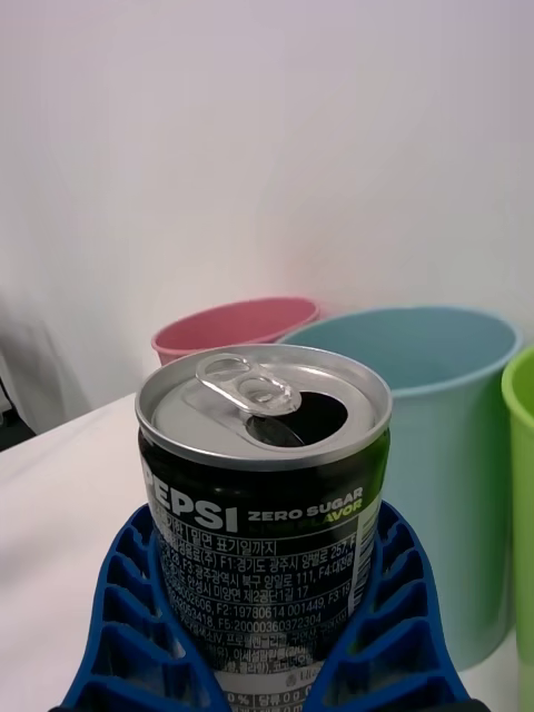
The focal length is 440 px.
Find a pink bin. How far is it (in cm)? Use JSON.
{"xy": [269, 319], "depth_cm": 49.1}
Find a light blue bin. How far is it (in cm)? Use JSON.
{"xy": [450, 458], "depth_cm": 24.3}
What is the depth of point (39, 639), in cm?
39.9
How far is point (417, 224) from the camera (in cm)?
35.3
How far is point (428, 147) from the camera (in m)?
0.32
